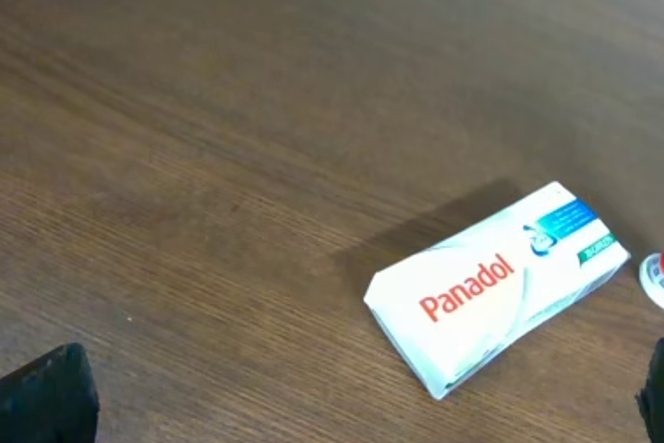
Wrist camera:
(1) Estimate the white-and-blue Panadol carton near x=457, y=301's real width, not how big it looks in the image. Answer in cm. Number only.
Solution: 4.9
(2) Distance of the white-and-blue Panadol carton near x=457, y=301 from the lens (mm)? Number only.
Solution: 230
